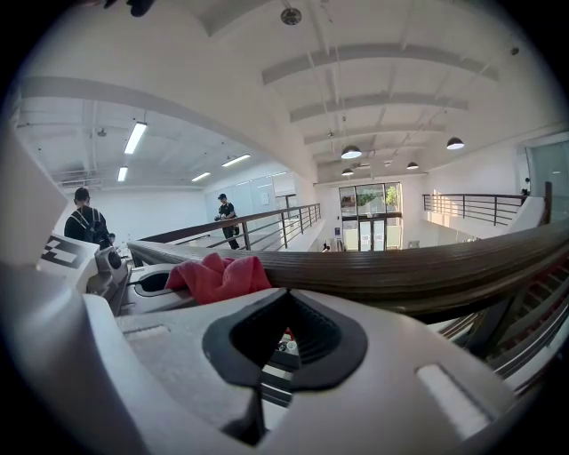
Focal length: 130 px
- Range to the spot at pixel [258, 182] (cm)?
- Maybe 527.0 centimeters.
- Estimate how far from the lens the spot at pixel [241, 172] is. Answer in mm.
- Close to 5499 millimeters.
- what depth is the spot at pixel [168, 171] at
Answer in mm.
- It's about 4506 millimeters away.
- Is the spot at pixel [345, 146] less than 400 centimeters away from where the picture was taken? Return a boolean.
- False
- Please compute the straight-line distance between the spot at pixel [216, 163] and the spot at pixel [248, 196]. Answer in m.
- About 2.235 meters.
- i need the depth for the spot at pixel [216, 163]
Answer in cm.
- 536.4 centimeters or so.
